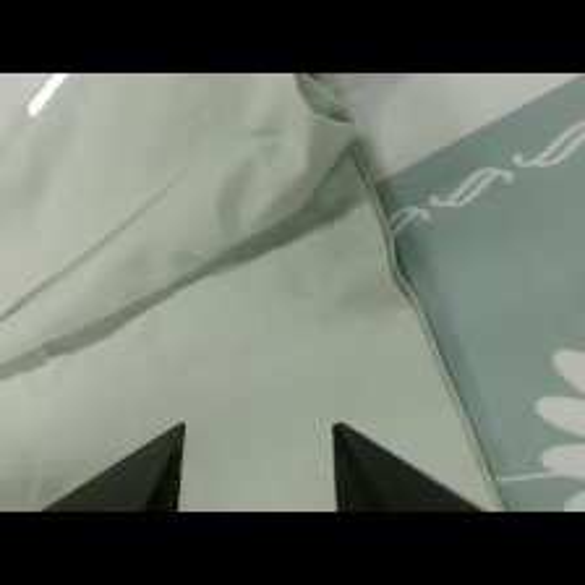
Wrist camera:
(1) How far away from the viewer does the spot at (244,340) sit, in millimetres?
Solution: 322 millimetres.
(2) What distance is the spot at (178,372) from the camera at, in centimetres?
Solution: 35.9 centimetres.
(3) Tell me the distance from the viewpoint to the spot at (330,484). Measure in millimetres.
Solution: 304 millimetres.
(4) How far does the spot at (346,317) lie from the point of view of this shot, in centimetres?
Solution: 28.0 centimetres.
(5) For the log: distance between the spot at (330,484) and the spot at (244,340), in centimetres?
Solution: 8.7 centimetres.
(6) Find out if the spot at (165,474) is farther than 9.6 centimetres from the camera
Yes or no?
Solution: Yes.
